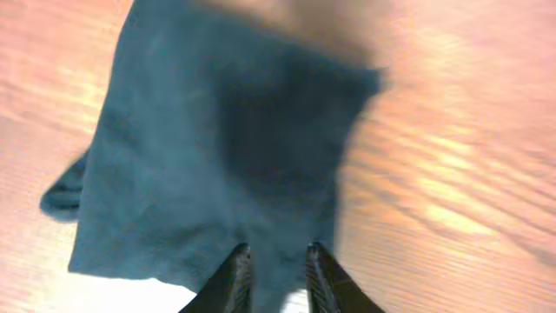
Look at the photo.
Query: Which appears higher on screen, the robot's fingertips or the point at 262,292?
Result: The robot's fingertips.
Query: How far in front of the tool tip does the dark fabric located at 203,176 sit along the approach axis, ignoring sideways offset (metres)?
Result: 0.084 m.
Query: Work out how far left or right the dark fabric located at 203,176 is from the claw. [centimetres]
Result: Left 4.8 cm.
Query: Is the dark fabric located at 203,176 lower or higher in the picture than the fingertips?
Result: Higher.
